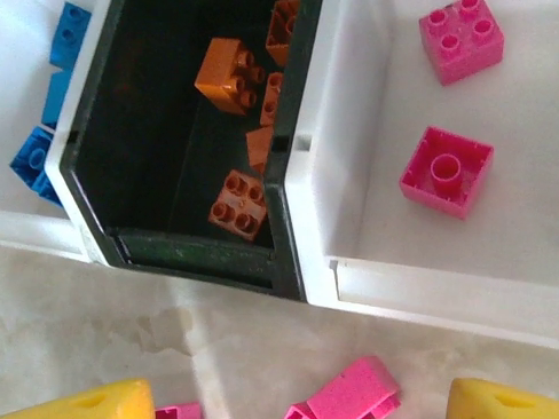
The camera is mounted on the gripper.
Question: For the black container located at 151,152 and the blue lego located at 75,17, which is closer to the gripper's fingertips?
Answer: The black container.

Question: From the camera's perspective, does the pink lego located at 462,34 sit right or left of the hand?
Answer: Right.

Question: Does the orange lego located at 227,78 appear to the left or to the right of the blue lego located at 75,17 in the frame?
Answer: Right.

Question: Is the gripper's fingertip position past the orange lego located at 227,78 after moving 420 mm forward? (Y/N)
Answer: Y.

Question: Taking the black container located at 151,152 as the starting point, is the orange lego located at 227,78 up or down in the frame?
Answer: Up.

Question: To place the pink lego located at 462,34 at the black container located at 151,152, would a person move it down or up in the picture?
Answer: Down.

